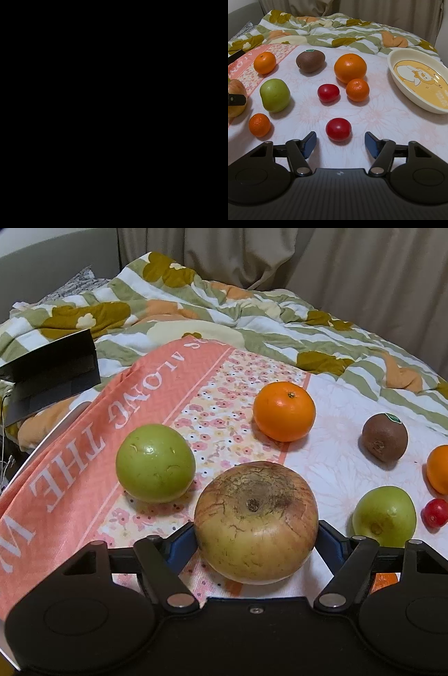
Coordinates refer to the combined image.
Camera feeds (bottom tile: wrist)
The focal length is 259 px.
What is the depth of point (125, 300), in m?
0.690
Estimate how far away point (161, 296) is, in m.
0.753
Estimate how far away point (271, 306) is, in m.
0.921
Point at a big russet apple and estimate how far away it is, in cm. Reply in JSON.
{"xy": [256, 521], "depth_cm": 11.9}
